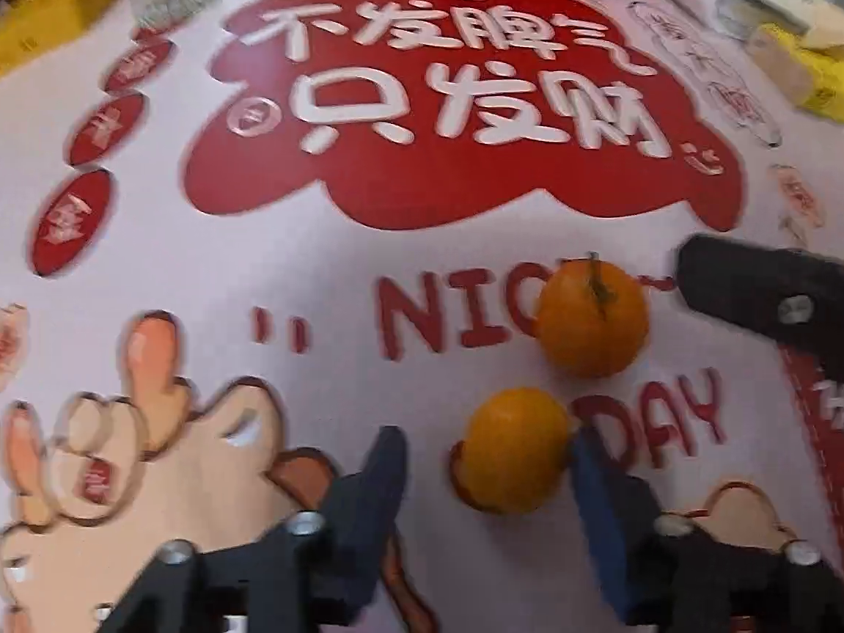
Relative to the camera, the stemmed orange at 592,317 sits at a depth of 132mm.
From the image, the width of the stemmed orange at 592,317 is estimated at 37mm.
